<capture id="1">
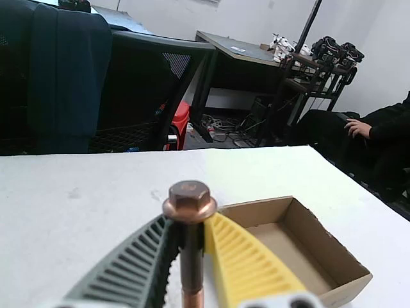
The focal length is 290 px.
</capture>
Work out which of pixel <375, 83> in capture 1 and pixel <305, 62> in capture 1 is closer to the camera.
pixel <305, 62> in capture 1

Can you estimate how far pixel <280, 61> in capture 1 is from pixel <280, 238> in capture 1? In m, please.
1.92

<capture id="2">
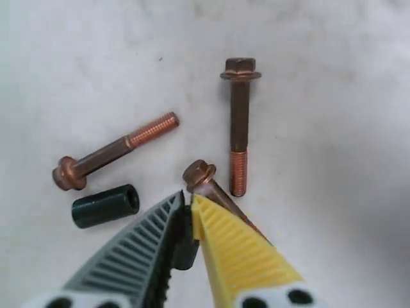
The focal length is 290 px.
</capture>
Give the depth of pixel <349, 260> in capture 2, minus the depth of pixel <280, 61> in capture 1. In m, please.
-1.97

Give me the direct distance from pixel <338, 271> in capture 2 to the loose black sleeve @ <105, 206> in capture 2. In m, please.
0.15

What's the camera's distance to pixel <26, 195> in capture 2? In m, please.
0.19

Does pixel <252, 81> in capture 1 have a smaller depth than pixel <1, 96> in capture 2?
No

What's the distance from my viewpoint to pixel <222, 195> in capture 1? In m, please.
0.53

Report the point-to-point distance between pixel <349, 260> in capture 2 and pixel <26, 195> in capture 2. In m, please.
0.21

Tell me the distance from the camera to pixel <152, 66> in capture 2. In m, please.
0.16

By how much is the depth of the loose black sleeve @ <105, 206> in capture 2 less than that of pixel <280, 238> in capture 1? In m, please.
0.31

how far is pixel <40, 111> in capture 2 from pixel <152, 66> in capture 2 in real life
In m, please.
0.08

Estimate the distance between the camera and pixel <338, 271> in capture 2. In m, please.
0.18

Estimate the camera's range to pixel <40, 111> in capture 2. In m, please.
0.18

